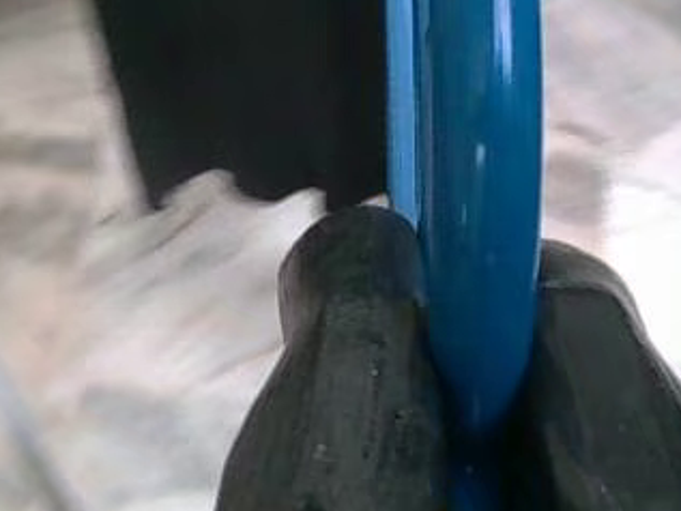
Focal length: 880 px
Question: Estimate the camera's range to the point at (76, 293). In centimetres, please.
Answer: 105.8 centimetres

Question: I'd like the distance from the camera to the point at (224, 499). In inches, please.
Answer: 2.6 inches

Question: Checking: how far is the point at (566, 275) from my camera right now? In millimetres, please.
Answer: 75 millimetres

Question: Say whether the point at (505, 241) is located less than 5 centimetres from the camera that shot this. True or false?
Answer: false

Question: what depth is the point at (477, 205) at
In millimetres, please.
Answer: 64 millimetres

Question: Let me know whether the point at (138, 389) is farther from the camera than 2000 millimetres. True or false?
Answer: false

